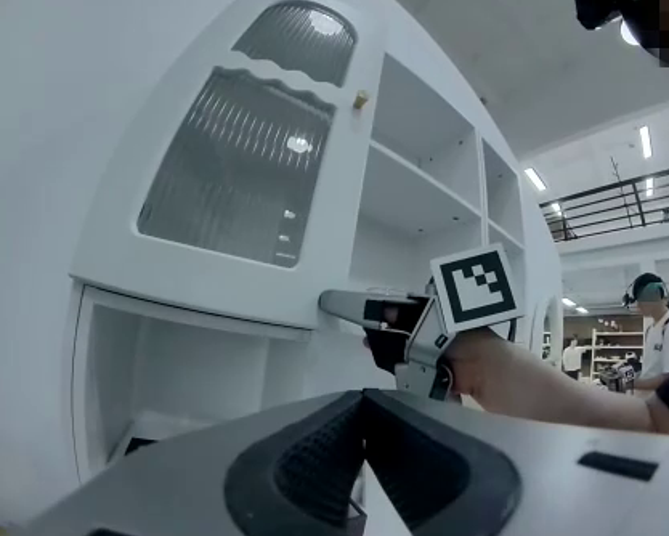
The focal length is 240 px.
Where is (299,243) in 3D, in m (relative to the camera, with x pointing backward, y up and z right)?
(-0.297, 0.031, -0.044)

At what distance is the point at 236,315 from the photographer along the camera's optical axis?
10.06 inches

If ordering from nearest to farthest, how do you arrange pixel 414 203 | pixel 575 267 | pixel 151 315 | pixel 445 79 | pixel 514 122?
pixel 151 315
pixel 414 203
pixel 445 79
pixel 575 267
pixel 514 122

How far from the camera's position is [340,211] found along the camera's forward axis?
0.329 metres

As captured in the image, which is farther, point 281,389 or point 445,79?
point 445,79

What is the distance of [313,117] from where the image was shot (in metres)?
0.329

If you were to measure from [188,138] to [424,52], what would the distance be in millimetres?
1432

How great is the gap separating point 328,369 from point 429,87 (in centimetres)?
77.4

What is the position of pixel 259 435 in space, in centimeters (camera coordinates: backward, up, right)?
(-7.0, -5.5, -2.6)

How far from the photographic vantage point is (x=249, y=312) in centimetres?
26.1

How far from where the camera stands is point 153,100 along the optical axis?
0.739 feet

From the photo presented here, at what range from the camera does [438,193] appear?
492 mm

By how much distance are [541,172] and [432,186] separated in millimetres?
6422

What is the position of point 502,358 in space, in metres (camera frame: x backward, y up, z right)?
(-0.174, -0.080, 0.144)

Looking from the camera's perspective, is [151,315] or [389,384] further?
[389,384]

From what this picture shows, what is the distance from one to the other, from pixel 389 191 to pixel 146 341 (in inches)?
22.92

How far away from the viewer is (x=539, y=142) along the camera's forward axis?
142.08 inches

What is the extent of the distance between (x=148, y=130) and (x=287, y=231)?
210 mm

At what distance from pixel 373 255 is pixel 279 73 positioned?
47.3 cm

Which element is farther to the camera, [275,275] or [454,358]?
[275,275]

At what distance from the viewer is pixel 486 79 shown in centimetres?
323.3

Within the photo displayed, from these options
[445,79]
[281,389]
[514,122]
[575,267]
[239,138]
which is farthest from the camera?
[514,122]

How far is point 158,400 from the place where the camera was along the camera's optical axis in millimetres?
380
